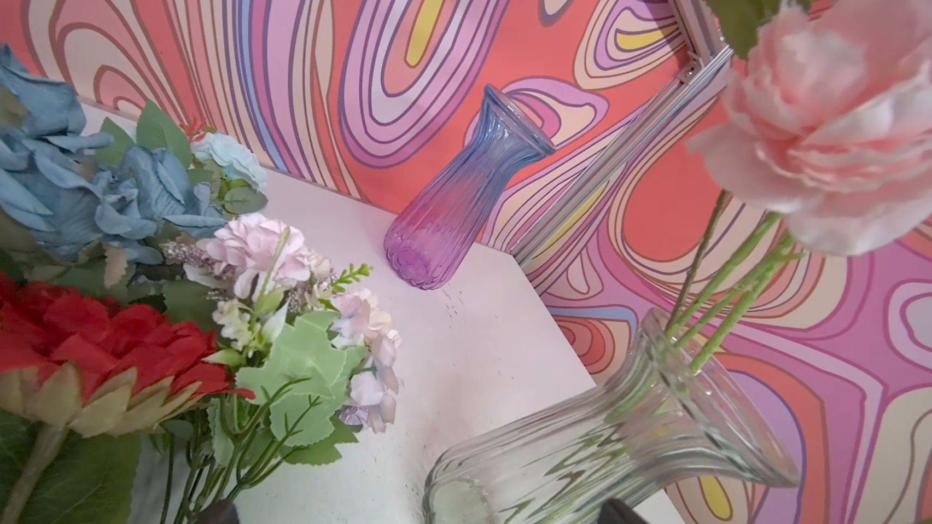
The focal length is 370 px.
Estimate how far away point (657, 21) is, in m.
0.560
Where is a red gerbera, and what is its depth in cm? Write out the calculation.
Location: (84, 366)
Opposite edges: (37, 420), (69, 288)
Size in pixels = sqrt((69 - 37)**2 + (420 - 288)**2) = 136 px
Real size ~ 4.0 cm
Depth = focal length * real size / size in pixels = 370 * 4.0 / 136 = 10.9 cm
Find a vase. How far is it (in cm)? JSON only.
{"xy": [518, 489], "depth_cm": 23.6}
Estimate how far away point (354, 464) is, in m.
0.285
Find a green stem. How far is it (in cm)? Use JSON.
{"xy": [51, 436], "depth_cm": 12.7}
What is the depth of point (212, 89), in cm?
41.1
